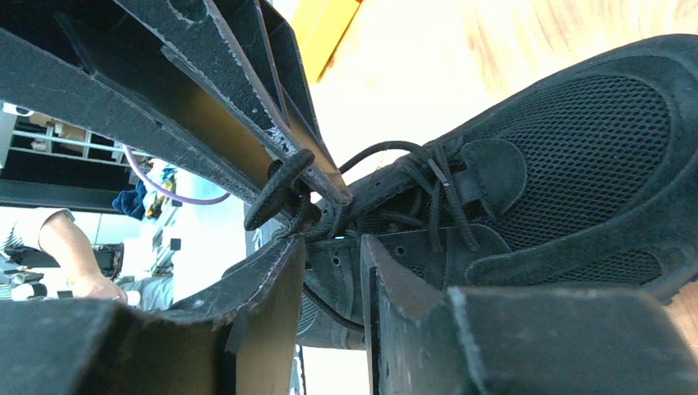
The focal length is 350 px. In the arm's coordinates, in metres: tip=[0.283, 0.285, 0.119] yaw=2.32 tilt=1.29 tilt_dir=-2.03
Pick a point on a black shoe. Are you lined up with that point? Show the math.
Black shoe: pixel (556, 184)
Spot straight below the gripper: (351, 240)
Error right in the picture ≈ 0.076 m
Error up in the picture ≈ 0.013 m
Picture right, in the arm's axes = (cos(yaw), sin(yaw)) = (cos(2.32), sin(2.32)) = (-0.681, 0.732)
Picture up, in the arm's axes = (-sin(yaw), cos(yaw)) = (-0.732, -0.681)
Move = error right × picture right + error up × picture up = 0.076 × (-0.681, 0.732) + 0.013 × (-0.732, -0.681) = (-0.061, 0.047) m
New position = tip + move = (0.283, 0.285) + (-0.061, 0.047) = (0.222, 0.332) m
Length of the move = √((-0.061)² + 0.047²) = 0.077 m
Lined up (within 0.02 m)? 0.077 ≥ 0.02, so no
